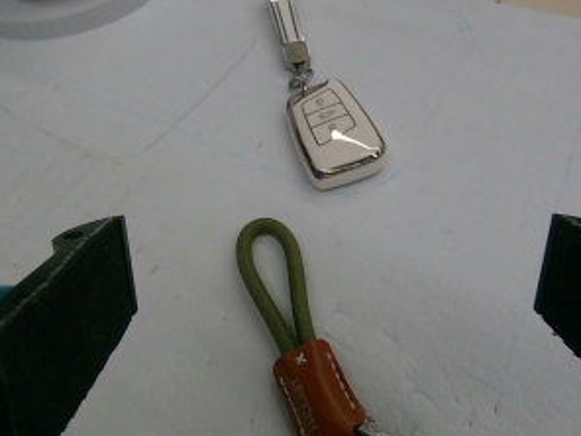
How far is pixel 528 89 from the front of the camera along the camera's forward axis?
0.243 m

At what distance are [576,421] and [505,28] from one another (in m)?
0.237

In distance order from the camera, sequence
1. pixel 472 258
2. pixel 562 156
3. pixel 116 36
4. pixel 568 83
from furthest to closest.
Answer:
pixel 116 36 > pixel 568 83 > pixel 562 156 > pixel 472 258

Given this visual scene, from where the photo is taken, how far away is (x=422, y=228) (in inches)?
7.75

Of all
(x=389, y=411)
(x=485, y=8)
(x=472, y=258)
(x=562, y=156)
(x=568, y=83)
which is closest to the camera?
(x=389, y=411)

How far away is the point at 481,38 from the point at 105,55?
25.6 centimetres

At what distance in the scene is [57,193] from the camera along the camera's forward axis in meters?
0.229

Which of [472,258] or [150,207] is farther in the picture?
[150,207]

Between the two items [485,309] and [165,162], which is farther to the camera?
[165,162]

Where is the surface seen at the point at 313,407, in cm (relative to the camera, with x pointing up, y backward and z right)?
(-6.5, -14.7, 0.8)

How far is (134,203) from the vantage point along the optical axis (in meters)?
0.220

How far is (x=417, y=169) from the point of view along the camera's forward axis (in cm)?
21.6

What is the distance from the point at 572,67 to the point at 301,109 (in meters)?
0.165

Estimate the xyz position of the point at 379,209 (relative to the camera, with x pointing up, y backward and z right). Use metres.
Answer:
(0.004, -0.205, 0.043)

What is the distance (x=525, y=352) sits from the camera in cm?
16.3

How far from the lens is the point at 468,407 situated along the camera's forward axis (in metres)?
0.154

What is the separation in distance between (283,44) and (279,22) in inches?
0.86

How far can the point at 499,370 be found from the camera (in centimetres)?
16.0

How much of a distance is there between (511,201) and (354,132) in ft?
0.266

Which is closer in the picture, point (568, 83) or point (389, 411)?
point (389, 411)

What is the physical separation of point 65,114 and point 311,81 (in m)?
0.156

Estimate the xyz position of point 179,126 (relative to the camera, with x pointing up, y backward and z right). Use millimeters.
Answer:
(54, -250, -65)

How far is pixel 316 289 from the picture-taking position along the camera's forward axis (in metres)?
0.185
